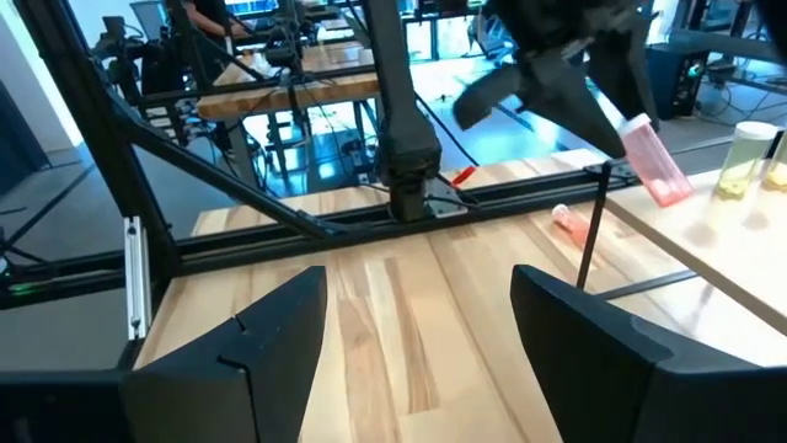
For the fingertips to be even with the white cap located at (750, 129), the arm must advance nine inches.
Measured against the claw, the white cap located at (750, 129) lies right.
